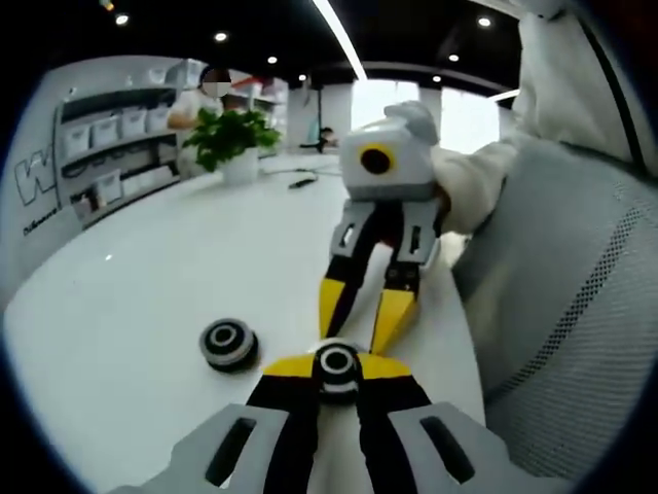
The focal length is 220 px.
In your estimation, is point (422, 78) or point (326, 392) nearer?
point (326, 392)

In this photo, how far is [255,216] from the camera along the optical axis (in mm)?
396

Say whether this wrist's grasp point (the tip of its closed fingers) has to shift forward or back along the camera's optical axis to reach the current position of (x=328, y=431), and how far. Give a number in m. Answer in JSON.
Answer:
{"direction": "back", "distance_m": 0.022}

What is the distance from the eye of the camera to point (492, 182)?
0.202m

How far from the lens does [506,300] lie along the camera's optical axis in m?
0.157

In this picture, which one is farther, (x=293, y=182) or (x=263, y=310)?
(x=293, y=182)

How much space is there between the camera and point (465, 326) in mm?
159

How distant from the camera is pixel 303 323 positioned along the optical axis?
0.562 feet

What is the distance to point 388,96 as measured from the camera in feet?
13.543

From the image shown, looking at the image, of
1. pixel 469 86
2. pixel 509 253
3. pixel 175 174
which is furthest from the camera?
pixel 469 86

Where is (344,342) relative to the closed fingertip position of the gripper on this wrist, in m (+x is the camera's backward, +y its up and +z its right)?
(-0.020, 0.000, 0.004)

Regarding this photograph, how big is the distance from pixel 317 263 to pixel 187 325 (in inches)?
6.11

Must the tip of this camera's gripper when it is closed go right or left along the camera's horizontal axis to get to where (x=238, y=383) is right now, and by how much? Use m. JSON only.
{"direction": "left", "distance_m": 0.068}

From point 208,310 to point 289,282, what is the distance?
0.287 feet

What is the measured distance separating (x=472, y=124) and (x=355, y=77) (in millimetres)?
3054

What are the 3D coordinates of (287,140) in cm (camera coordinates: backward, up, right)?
(-470.4, 268.6, -110.6)

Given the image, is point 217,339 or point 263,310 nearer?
point 217,339

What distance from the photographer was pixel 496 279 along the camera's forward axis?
0.600 feet

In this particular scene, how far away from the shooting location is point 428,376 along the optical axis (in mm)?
123

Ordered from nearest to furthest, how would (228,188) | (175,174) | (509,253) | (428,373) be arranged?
(428,373)
(509,253)
(228,188)
(175,174)

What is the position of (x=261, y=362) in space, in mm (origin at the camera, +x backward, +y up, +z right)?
(-136, -79, -51)

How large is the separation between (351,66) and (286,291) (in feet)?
17.174

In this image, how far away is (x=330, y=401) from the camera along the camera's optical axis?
0.357ft

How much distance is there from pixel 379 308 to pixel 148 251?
0.379 m

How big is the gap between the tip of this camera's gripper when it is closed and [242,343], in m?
0.067

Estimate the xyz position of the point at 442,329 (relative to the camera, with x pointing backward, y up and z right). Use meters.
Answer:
(-0.160, -0.065, 0.092)

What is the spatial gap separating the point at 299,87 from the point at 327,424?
227.88 inches
